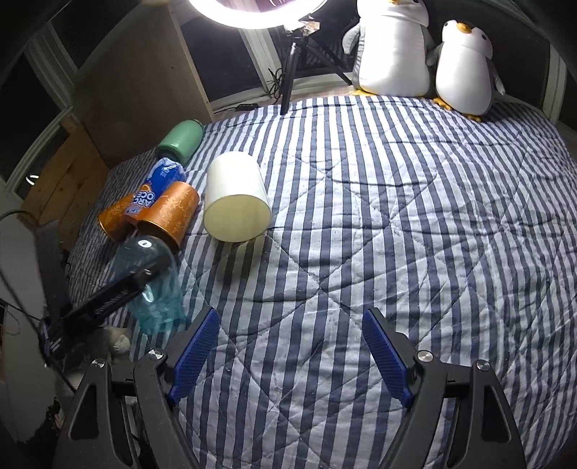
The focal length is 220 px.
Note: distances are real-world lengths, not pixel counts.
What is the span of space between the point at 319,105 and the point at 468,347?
453 millimetres

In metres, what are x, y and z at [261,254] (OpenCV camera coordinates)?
(-0.031, 0.006, 0.248)

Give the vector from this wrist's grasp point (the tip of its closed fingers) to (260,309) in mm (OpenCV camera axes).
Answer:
(-31, 24, 88)

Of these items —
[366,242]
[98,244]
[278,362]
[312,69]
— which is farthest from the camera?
[312,69]

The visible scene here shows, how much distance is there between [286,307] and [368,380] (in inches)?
4.13

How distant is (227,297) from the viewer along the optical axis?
0.770 ft

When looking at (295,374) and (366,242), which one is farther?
(366,242)

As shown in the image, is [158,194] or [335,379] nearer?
[335,379]

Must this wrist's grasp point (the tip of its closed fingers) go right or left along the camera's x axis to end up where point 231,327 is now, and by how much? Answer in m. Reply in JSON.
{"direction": "left", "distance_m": 0.061}

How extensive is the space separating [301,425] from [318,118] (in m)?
0.442

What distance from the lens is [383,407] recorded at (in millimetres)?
141

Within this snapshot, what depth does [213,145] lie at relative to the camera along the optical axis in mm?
412

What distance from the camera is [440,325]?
15.9cm

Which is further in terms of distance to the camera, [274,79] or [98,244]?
[274,79]

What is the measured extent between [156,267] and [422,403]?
228 mm

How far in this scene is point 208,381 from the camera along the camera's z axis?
0.193 metres

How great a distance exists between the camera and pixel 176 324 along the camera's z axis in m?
0.235

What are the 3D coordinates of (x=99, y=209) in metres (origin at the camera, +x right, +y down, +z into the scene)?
(-0.580, -0.123, 0.487)

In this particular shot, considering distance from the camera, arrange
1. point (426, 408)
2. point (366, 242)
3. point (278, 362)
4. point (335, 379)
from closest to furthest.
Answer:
1. point (426, 408)
2. point (335, 379)
3. point (278, 362)
4. point (366, 242)

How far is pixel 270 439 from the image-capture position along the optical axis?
0.496 ft

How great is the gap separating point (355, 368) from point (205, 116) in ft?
1.908

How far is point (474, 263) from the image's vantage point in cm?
17.0

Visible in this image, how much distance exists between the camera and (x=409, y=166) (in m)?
0.246

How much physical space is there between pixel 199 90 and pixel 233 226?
0.413 metres

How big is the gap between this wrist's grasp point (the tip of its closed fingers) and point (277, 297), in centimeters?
9.1

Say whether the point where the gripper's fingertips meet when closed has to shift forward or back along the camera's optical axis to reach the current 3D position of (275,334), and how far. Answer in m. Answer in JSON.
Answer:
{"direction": "forward", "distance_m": 0.073}

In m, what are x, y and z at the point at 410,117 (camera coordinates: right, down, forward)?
(0.211, -0.230, 0.295)
